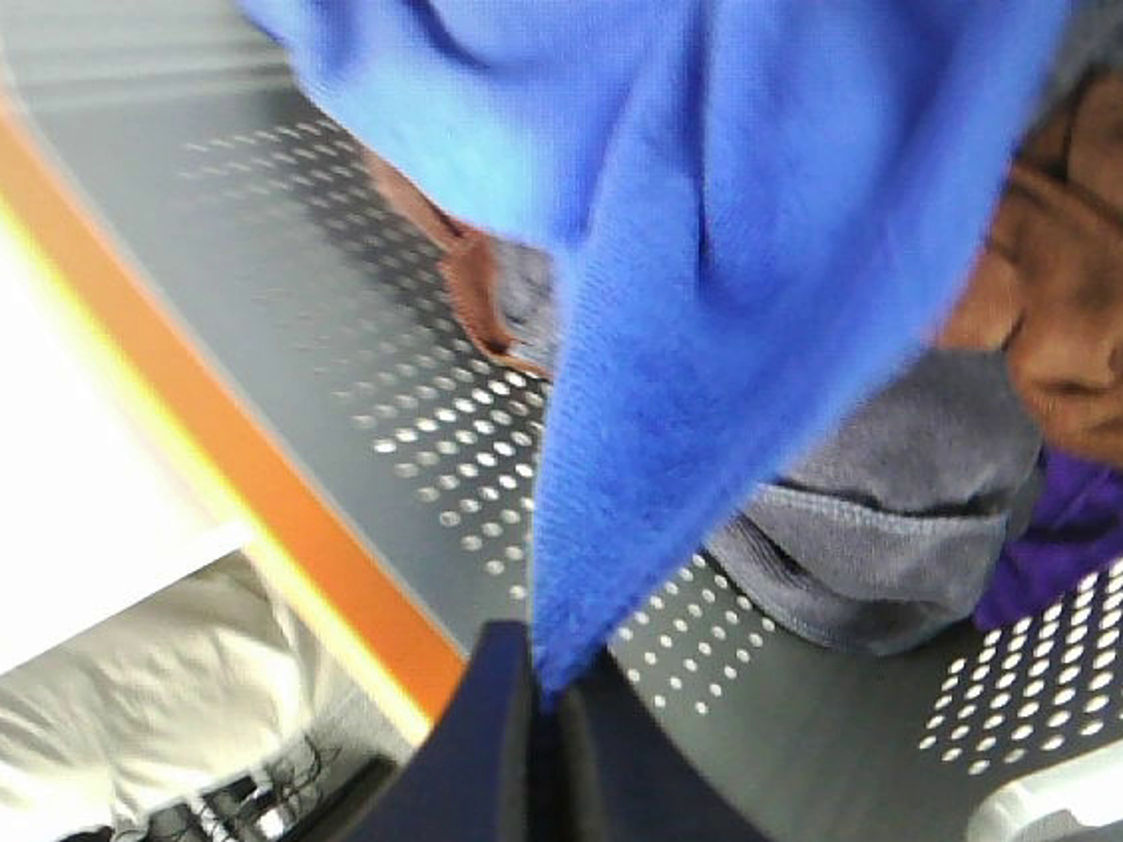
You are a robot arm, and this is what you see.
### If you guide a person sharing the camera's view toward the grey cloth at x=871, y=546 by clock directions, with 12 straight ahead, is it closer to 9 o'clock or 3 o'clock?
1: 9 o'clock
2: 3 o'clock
2: 3 o'clock

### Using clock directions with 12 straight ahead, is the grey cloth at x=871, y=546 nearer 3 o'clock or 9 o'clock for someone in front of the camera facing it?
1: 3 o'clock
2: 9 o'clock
2: 9 o'clock

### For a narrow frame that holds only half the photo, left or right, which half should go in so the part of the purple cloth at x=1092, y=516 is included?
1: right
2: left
1: right

